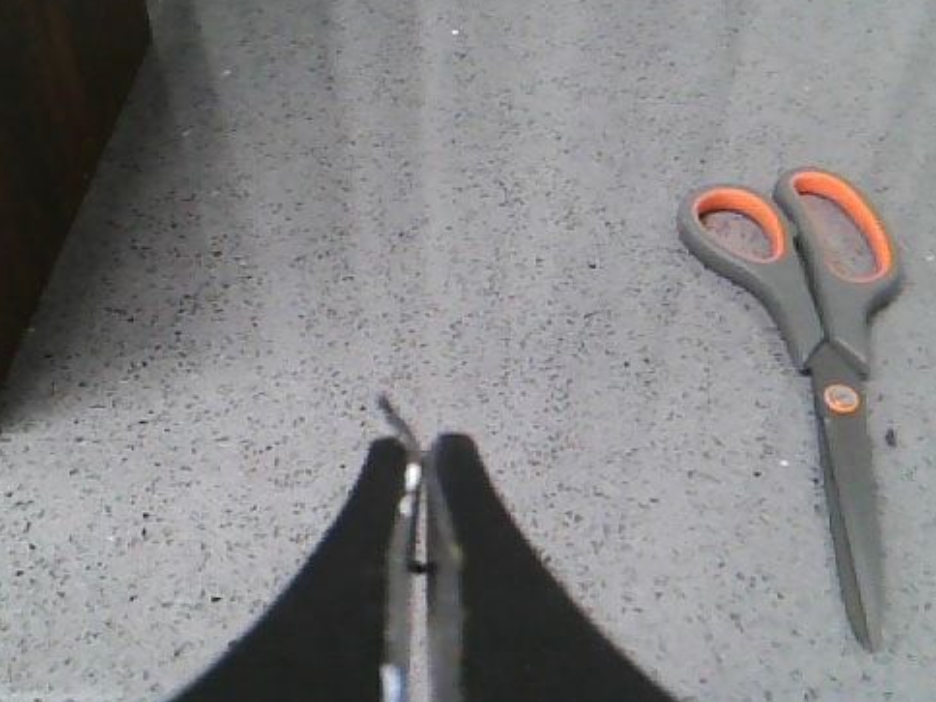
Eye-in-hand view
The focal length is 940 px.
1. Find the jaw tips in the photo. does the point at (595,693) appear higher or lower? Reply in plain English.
In the photo, the point at (595,693) appears lower than the jaw tips.
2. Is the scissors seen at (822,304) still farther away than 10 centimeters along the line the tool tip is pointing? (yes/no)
Yes
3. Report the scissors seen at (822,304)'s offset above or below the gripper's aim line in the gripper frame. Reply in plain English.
In the gripper frame, the vertical correction needed to align with the scissors seen at (822,304) is 68 millimeters down.
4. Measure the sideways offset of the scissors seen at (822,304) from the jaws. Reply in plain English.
The TCP must translate sideways to align with the scissors seen at (822,304), by 142 millimeters right.
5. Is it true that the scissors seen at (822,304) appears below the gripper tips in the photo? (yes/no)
No.
